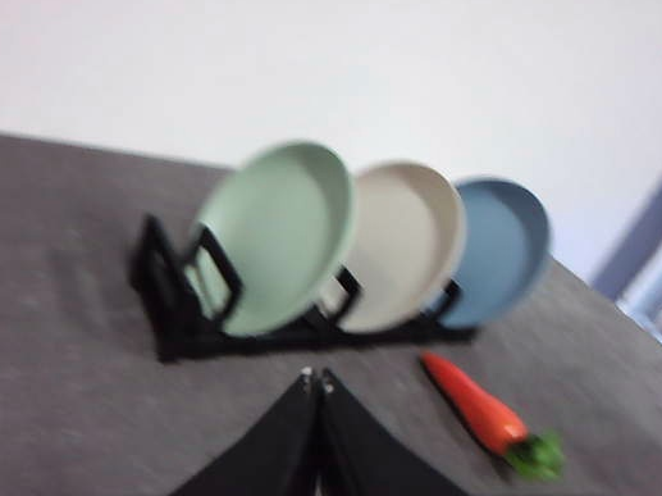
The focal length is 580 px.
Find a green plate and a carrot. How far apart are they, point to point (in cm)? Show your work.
Green plate: at (279, 215), depth ≈ 58.8 cm
Carrot: at (535, 456), depth ≈ 51.8 cm
Offset across the image ≈ 32.0 cm
Depth offset = 58.8 − 51.8 = 7.0 cm
Straight-line distance = √(offset across the image² + depth offset²) = √(32.0² + 7.0²) = 32.8 cm
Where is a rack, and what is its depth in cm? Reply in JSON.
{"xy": [186, 333], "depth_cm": 49.8}
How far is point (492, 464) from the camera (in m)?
0.540
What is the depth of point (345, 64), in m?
0.863
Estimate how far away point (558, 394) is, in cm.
69.9
